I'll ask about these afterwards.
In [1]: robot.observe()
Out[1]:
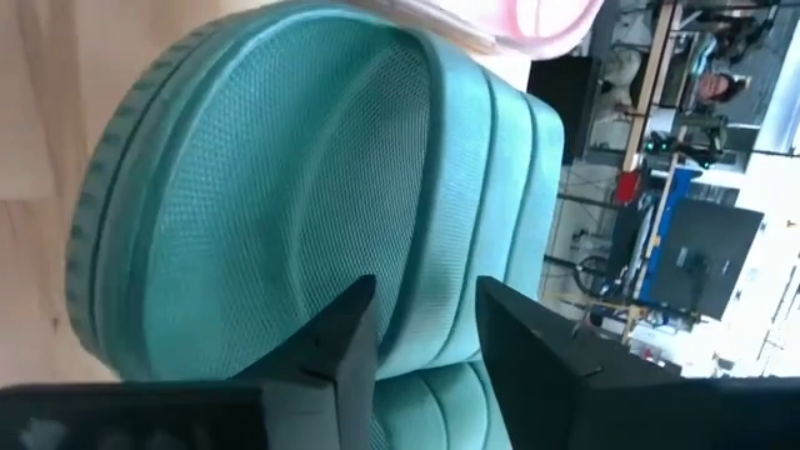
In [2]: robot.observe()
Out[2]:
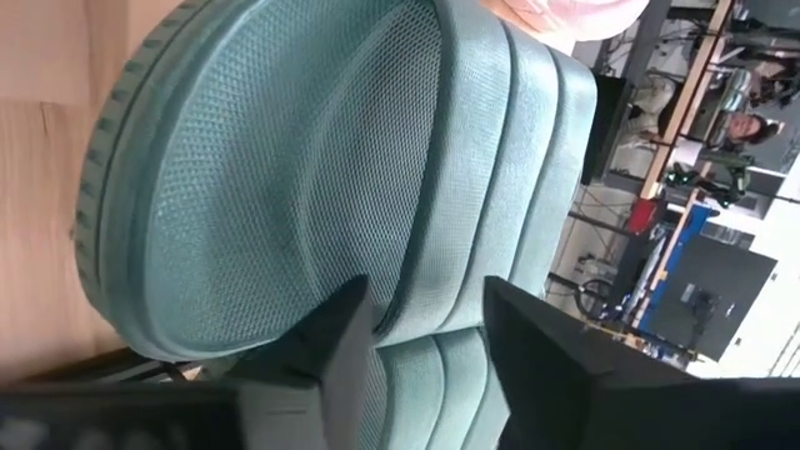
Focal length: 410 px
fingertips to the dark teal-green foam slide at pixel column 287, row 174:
4.9 cm
